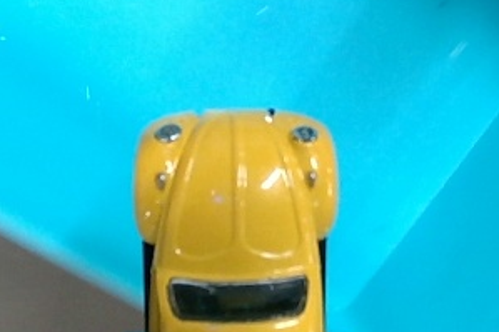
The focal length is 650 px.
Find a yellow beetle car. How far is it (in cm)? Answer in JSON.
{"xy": [236, 189], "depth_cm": 14.2}
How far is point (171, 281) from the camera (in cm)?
14.0
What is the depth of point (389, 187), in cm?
38.2
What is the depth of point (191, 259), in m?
0.140
